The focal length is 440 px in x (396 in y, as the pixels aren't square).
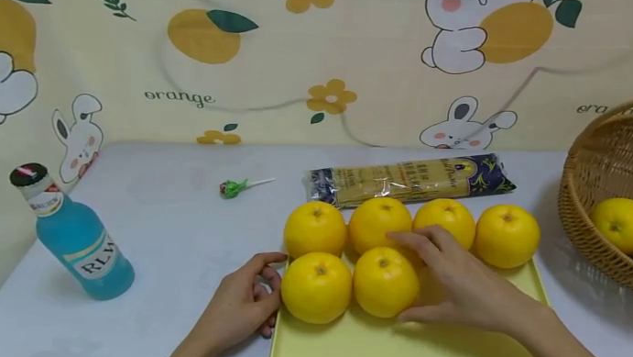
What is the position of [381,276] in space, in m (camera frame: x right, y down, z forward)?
(0.067, 0.109, 0.448)

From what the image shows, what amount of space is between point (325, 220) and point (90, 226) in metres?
0.244

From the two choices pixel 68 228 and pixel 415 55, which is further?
pixel 415 55

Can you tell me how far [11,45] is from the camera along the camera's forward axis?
0.499m

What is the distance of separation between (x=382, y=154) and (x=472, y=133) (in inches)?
5.70

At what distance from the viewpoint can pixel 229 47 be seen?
0.541 m

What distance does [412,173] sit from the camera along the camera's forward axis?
0.624 m

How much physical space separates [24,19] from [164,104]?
0.197m

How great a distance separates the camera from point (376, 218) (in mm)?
508

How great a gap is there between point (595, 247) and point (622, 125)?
0.235 m

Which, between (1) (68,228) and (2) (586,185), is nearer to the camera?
(1) (68,228)

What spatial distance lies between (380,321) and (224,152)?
394 millimetres

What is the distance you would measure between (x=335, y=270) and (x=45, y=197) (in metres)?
0.282

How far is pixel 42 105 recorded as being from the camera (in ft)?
1.841

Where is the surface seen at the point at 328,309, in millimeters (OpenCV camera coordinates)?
(14, 148, 463)

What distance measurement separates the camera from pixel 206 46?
0.542 meters

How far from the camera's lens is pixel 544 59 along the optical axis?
1.718ft

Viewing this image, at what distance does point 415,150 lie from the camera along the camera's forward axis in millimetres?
682

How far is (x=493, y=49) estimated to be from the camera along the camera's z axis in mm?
515

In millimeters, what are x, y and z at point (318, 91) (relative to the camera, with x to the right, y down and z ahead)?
(3, -136, 607)
